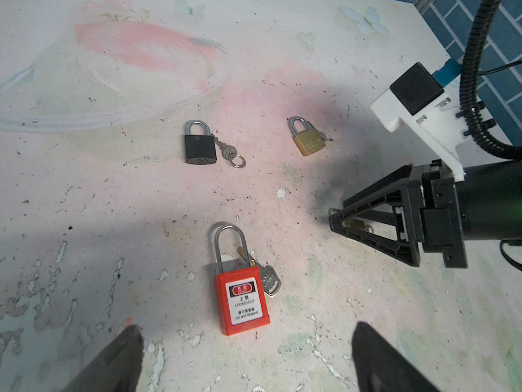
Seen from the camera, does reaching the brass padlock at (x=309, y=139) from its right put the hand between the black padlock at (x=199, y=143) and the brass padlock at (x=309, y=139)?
No.
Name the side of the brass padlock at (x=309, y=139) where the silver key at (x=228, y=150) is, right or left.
Left.
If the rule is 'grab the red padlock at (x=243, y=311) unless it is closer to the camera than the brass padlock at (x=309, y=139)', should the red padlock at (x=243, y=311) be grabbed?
No.
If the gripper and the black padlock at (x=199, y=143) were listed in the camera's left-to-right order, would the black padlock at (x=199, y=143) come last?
No.
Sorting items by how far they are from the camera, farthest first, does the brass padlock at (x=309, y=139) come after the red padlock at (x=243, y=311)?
No.
